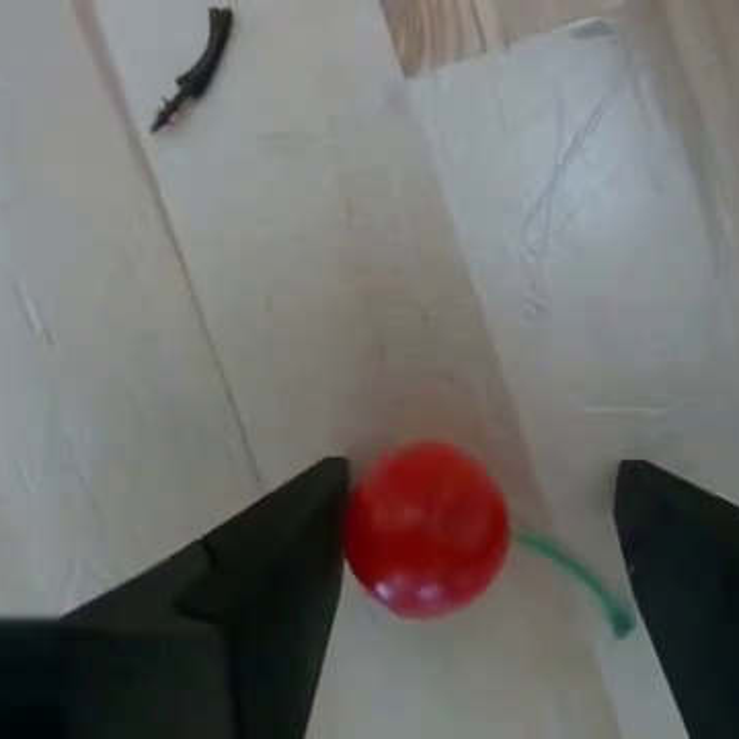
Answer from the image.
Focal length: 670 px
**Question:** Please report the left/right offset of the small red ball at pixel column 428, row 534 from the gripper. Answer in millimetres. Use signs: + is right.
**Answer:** -10

